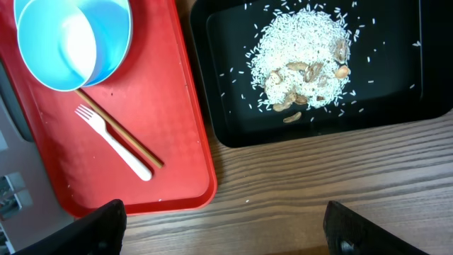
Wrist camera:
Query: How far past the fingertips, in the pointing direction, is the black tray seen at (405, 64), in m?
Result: Roughly 0.210m.
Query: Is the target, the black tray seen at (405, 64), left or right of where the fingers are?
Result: Right.
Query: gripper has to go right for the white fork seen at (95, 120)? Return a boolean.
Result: False
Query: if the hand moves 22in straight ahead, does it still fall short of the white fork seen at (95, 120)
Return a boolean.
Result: False
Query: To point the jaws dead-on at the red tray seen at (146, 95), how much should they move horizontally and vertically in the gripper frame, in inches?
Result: Left 4.6in, down 1.1in.
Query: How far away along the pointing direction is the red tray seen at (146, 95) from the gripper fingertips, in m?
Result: Roughly 0.259m.
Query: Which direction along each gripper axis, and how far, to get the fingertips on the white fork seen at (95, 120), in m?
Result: Left 0.206m, down 0.070m, forward 0.260m.
